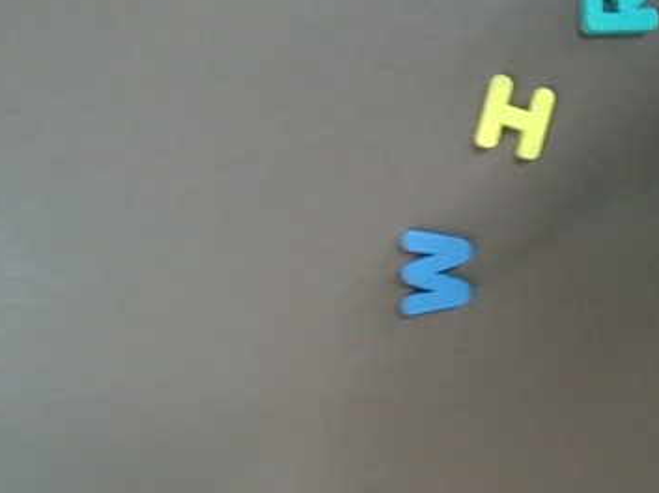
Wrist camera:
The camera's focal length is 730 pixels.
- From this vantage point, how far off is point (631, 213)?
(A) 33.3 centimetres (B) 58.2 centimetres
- (A)
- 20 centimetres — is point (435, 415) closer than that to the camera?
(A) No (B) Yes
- (A)
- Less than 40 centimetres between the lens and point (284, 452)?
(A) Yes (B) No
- (A)
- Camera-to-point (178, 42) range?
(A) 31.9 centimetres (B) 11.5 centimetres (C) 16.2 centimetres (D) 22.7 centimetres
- (A)
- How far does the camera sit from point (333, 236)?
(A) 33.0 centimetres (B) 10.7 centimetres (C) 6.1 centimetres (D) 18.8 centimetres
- (A)
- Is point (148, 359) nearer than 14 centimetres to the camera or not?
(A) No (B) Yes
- (A)
